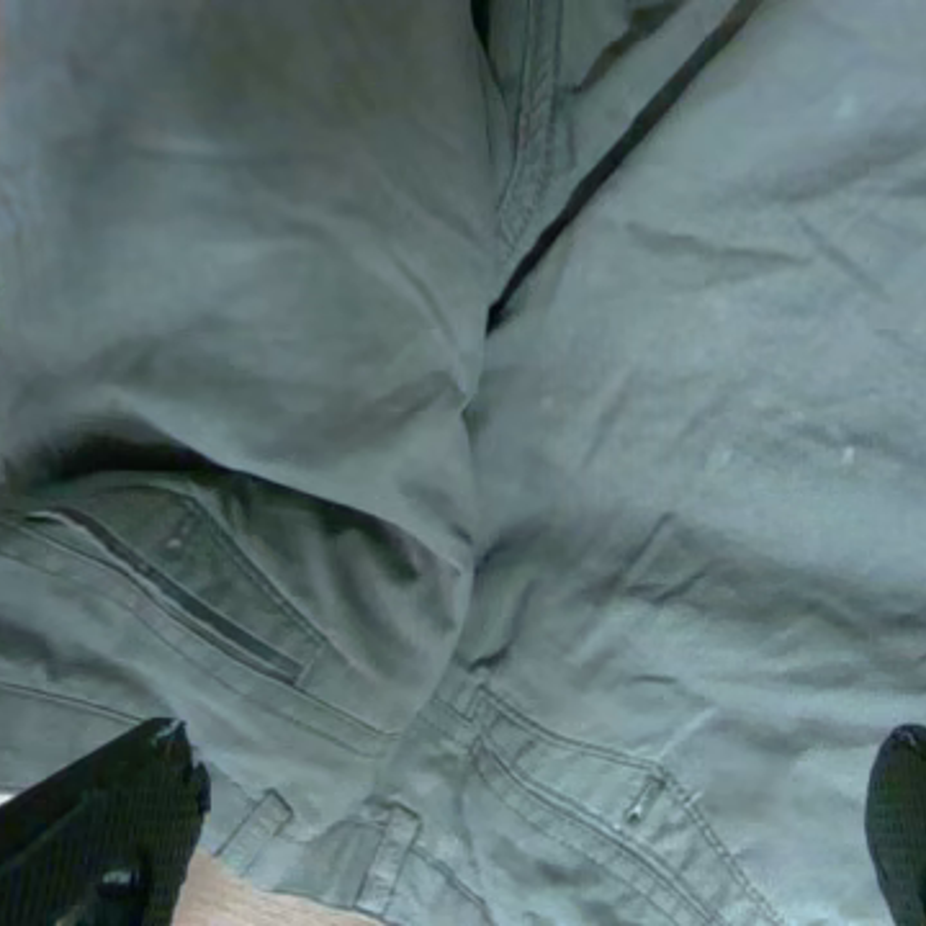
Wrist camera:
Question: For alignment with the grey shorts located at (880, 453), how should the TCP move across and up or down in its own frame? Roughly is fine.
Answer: right 10 cm / down 3 cm

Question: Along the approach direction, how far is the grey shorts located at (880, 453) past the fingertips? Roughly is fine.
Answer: 16 cm

